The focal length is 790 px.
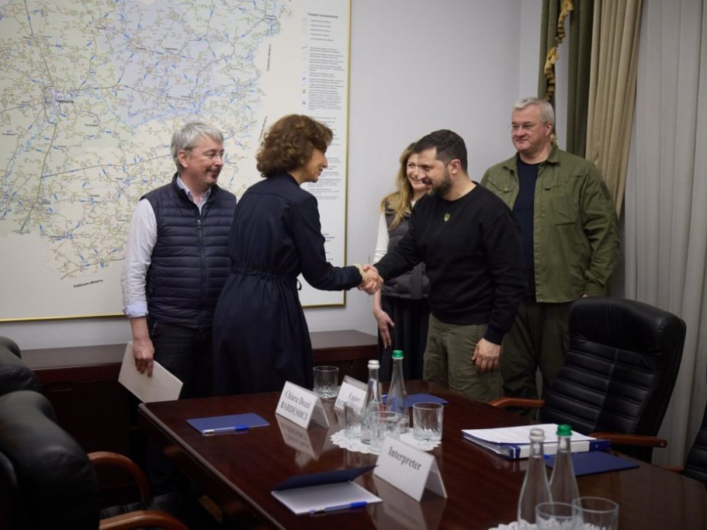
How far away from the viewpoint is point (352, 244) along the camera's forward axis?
15.0ft

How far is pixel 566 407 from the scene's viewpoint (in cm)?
285

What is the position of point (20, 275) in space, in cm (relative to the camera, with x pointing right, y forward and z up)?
(-160, 383, -5)

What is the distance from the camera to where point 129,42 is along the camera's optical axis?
3965 millimetres

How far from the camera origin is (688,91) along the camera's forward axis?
369cm

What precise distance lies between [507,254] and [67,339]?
2225 mm

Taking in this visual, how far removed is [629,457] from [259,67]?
2.98 metres

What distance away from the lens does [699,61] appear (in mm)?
3648

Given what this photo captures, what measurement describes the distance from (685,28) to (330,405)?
2566 millimetres

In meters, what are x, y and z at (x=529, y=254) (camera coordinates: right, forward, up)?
(0.89, 3.95, 0.05)

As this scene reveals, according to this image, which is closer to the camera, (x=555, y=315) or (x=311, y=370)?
(x=311, y=370)

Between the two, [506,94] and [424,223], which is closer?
[424,223]

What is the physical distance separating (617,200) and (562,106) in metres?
0.83

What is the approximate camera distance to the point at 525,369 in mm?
4045

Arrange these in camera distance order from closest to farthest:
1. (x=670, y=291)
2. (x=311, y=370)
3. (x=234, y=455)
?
(x=234, y=455), (x=311, y=370), (x=670, y=291)

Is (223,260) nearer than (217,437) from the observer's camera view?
No

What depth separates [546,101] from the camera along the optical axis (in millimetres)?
4117

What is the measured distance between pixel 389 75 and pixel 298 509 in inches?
136

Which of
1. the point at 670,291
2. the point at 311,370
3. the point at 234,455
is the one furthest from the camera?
the point at 670,291

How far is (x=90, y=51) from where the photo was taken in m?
3.89

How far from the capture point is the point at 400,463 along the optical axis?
1.77m

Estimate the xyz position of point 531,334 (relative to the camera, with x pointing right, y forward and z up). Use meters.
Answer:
(0.91, 4.01, -0.35)

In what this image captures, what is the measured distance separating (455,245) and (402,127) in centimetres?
163
